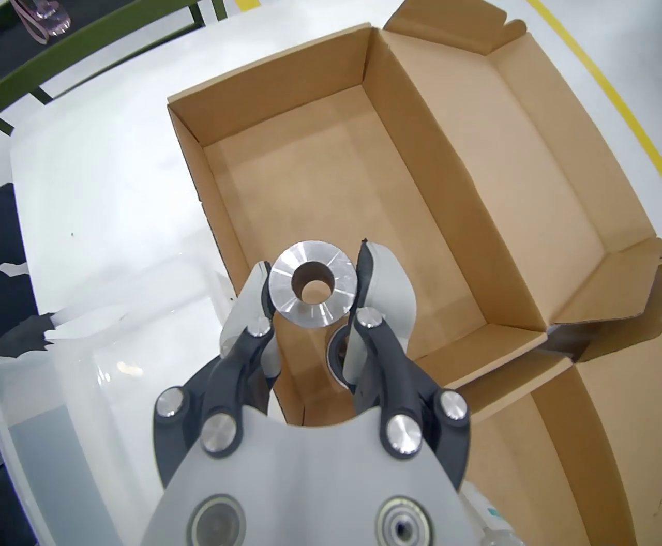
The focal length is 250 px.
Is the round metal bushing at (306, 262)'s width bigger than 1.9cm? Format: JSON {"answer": true}
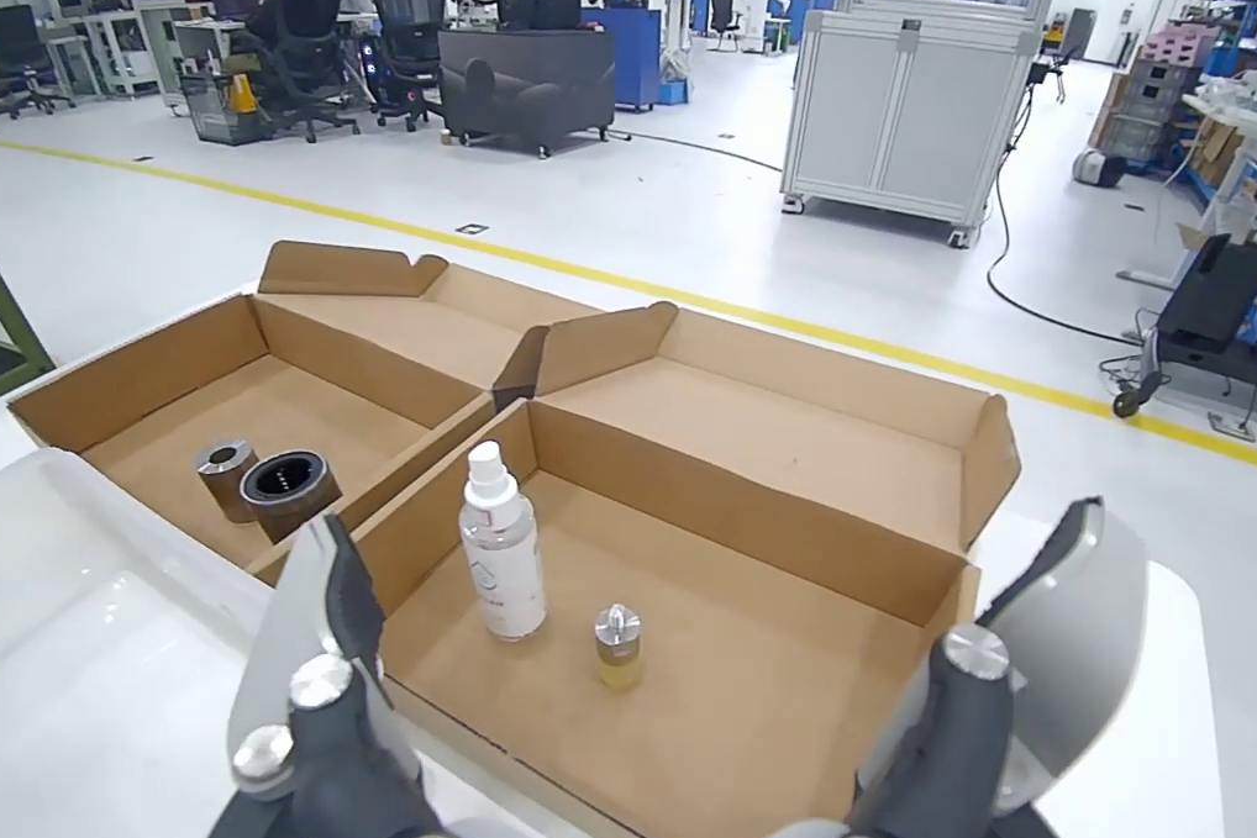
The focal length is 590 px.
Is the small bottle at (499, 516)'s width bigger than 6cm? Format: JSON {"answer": false}
